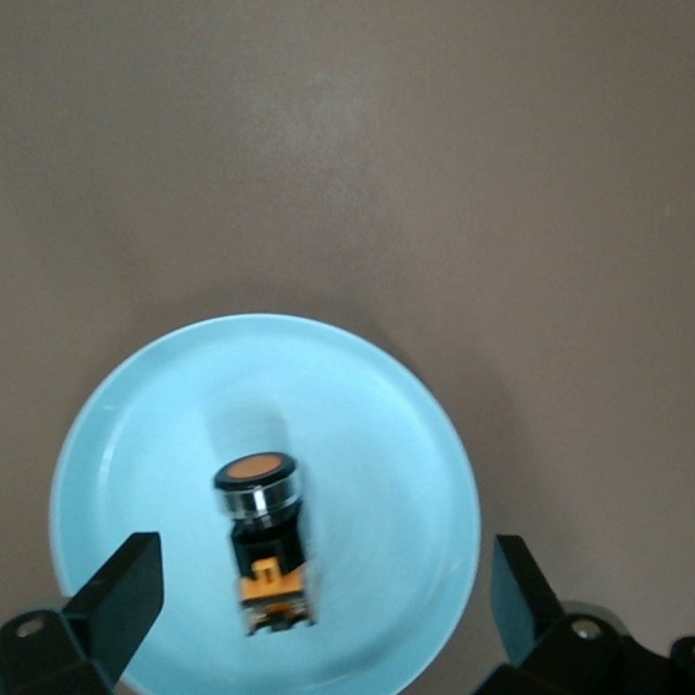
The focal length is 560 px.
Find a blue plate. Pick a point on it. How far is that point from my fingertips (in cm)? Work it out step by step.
Where the fingertips would meet: at (327, 566), depth ≈ 16.4 cm
Blue plate: at (223, 390), depth ≈ 25.4 cm
Forward = object depth − fingertip depth = 25.4 − 16.4 = 9.0 cm
Right of the fingertips ≈ -5.2 cm
Down from the fingertips ≈ -4.6 cm
Straight-line distance = √(forward² + right² + down²) = √(9.0² + (-5.2)² + (-4.6)²) = 11.4 cm
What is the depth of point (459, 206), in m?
0.253
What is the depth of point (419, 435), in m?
0.248
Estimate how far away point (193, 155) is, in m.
0.256
